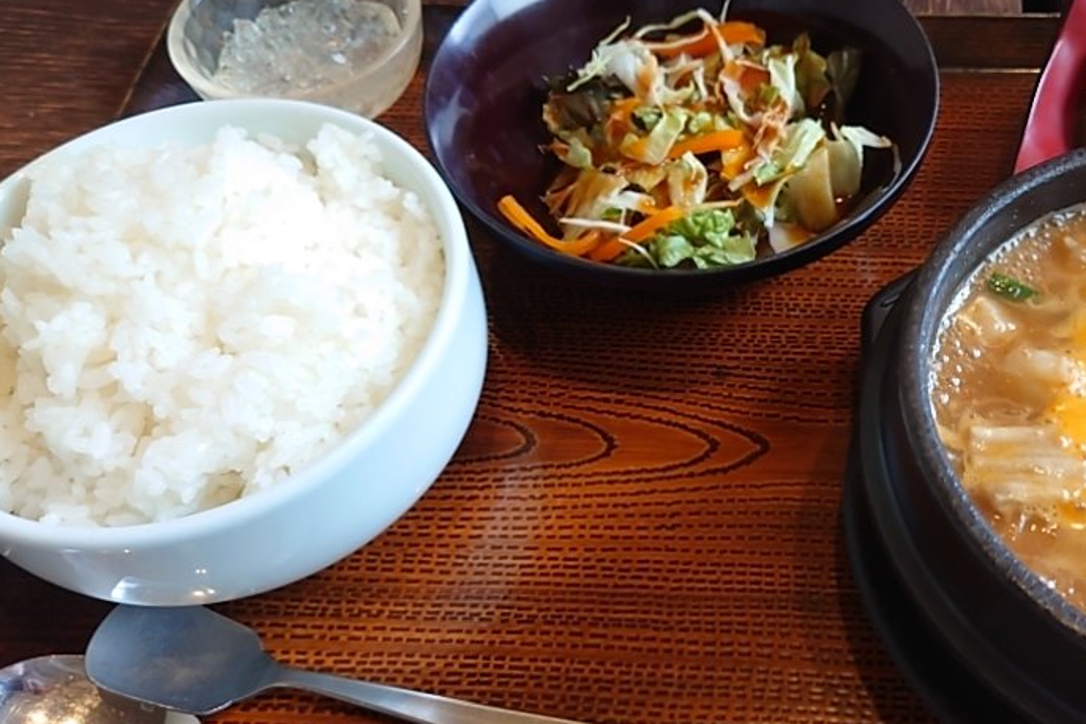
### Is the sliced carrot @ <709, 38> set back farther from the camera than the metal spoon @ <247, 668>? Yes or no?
Yes.

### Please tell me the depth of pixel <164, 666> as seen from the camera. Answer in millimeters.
~382 mm.

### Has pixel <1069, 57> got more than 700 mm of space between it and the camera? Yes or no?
No.

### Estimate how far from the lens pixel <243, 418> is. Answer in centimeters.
~38.4 cm.

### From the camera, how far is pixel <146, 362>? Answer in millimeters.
~394 mm.

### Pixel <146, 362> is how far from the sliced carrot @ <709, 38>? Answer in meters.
~0.200 m.

